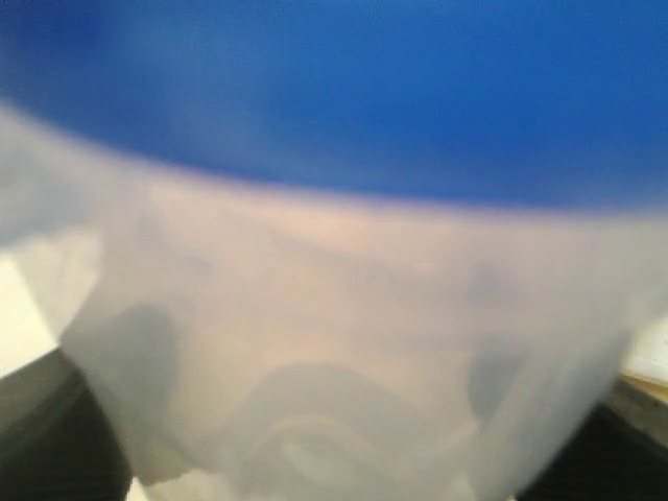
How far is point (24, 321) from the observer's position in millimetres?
219

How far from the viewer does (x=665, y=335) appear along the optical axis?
0.730 feet
